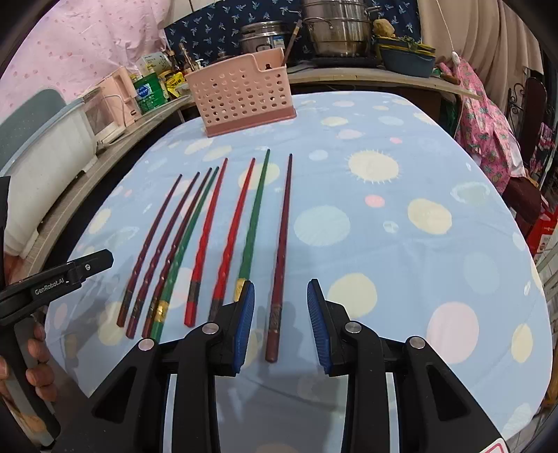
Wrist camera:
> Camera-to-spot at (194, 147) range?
0.375 m
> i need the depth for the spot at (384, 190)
0.199 m
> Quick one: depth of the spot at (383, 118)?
0.312 m
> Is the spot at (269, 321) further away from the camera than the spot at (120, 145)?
no
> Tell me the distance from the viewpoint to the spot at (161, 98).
0.666 m
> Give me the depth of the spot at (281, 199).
0.221 m
